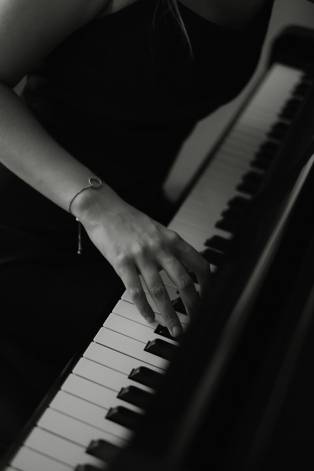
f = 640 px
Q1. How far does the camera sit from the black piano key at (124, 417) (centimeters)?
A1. Roughly 51.9cm from the viewpoint.

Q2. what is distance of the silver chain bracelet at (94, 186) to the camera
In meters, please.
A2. About 0.617m from the camera.

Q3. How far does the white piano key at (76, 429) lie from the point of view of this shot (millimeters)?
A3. Around 514mm.

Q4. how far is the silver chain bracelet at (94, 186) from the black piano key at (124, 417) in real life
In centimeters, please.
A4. About 22.0cm, straight-line.

